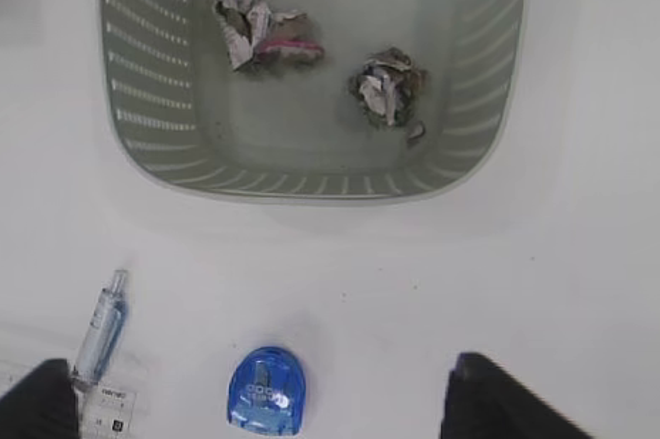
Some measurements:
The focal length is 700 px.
| width (the blue sharpener) | 1.4 inches. |
